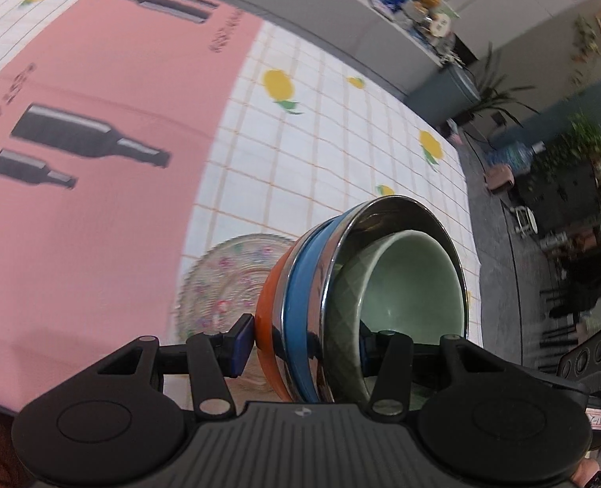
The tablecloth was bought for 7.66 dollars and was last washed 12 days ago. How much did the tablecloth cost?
7.66 dollars
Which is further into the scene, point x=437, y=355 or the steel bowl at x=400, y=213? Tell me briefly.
I think the steel bowl at x=400, y=213.
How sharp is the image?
The image is a little soft, but the main objects are clear.
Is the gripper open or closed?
The gripper is partly open, with its fingers around part of the bowl stack.
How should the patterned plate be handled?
Gently, keeping it level
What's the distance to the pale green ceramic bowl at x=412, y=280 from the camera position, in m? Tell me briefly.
The depth is 0.159 metres.
